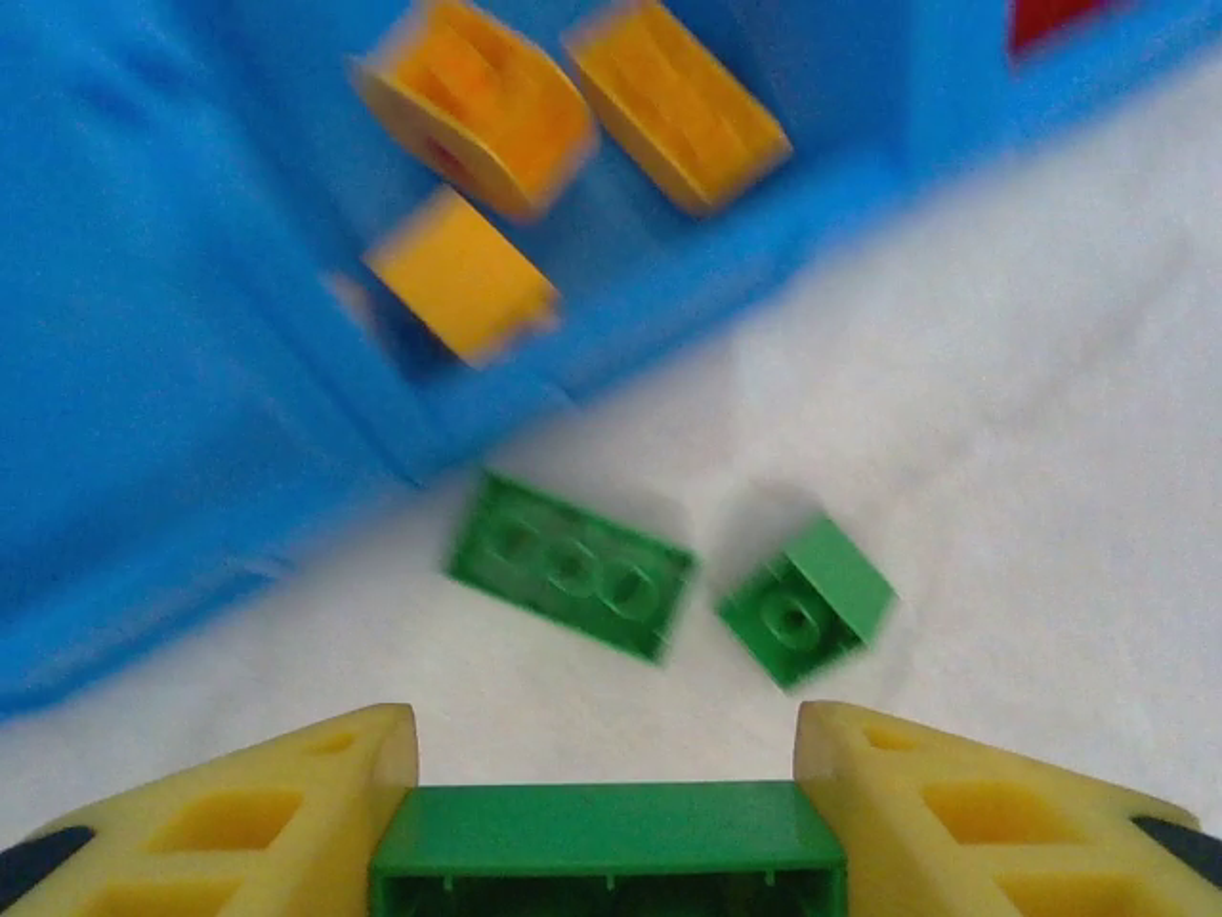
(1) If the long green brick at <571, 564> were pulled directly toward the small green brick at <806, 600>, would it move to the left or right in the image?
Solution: right
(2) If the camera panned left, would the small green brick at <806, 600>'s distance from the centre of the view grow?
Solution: yes
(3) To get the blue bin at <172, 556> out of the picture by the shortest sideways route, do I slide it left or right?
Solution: left
